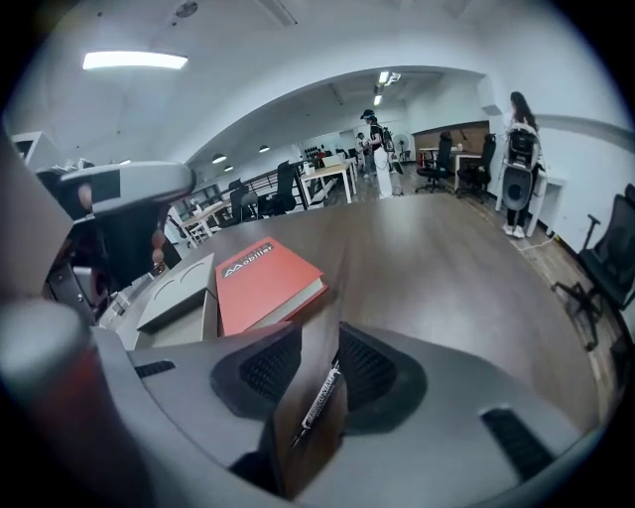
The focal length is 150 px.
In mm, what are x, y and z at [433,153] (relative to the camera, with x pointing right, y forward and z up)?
(2940, 2962, 2560)

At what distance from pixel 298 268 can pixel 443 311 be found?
0.733 ft

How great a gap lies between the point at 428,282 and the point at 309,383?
8.33 inches

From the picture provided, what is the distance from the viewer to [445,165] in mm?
1869

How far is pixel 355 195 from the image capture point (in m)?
3.110

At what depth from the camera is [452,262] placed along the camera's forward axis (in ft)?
0.684

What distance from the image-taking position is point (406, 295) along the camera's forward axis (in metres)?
0.193

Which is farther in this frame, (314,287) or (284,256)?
(284,256)

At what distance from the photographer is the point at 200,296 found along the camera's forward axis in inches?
10.06

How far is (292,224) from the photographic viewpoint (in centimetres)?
53.1

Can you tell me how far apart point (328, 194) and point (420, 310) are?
389.7 centimetres

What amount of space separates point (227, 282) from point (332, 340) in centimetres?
22.6

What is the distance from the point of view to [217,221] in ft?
10.969

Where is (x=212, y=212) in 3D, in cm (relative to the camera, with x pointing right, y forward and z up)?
(-199.3, 238.1, 70.5)

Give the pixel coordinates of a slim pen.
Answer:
(318, 401)

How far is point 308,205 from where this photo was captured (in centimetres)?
272.2

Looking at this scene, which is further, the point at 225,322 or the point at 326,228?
the point at 326,228

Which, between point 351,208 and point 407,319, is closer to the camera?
point 407,319
